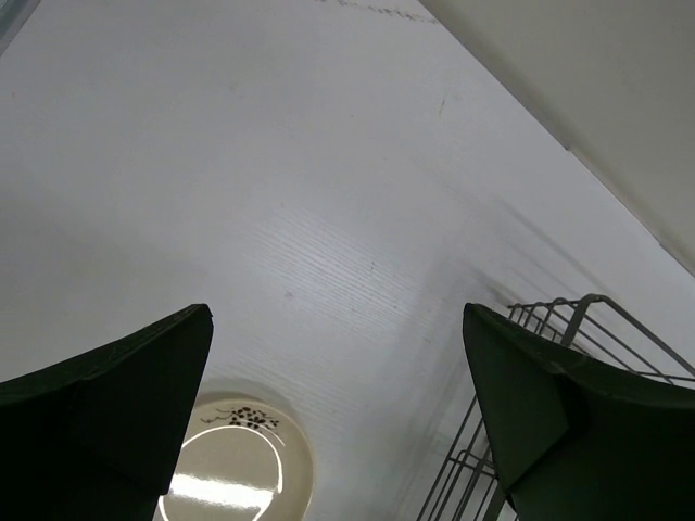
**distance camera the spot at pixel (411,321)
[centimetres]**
41.2 centimetres

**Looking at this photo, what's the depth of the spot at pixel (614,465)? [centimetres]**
6.5 centimetres

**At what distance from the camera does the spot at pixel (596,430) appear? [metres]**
0.069 metres

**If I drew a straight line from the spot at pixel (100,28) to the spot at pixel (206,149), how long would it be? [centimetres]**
10.3 centimetres

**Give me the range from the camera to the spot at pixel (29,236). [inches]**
11.0 inches

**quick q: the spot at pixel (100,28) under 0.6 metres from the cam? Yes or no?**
yes

